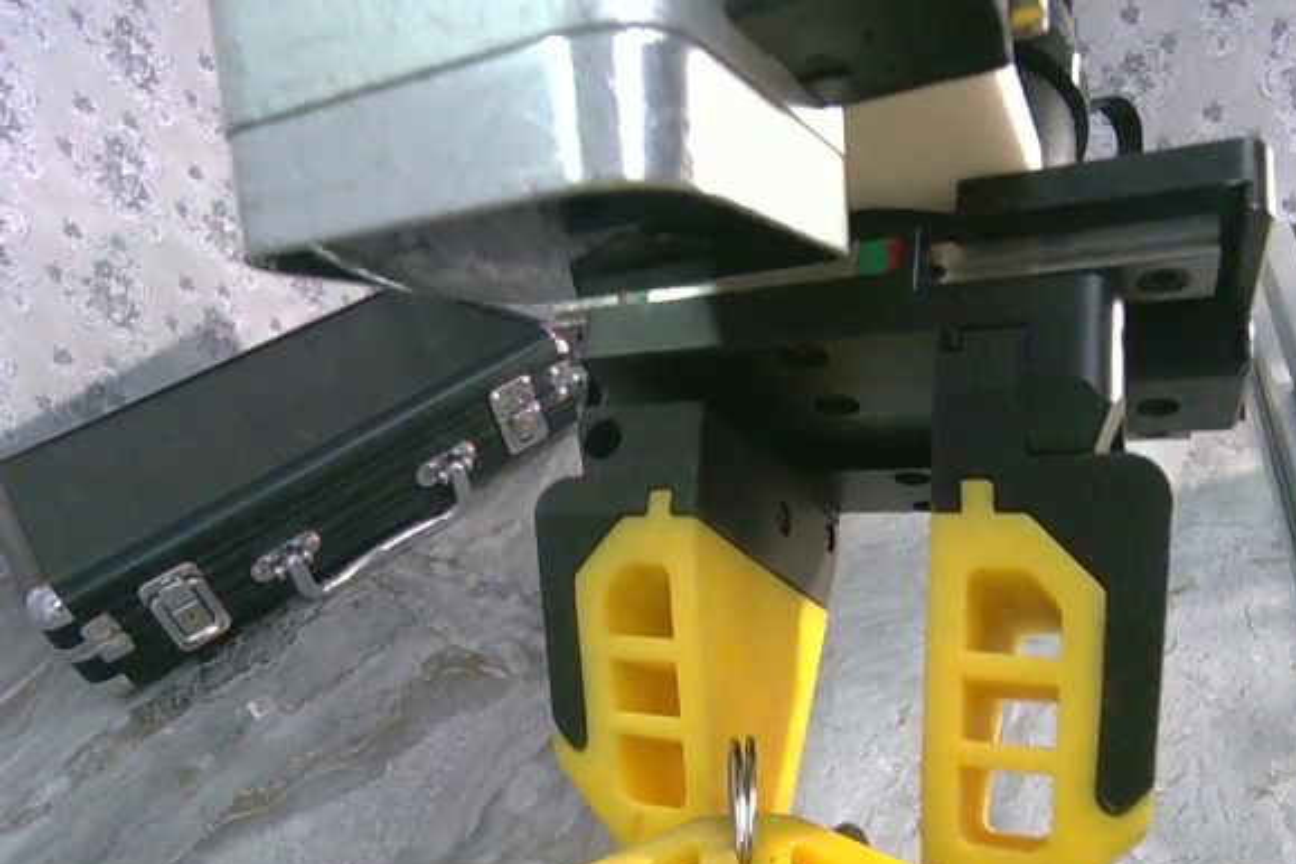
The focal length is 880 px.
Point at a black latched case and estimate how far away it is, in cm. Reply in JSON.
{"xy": [251, 486], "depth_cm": 42.7}
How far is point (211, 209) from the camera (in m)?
0.690
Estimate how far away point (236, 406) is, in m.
0.506
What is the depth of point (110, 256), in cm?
61.8
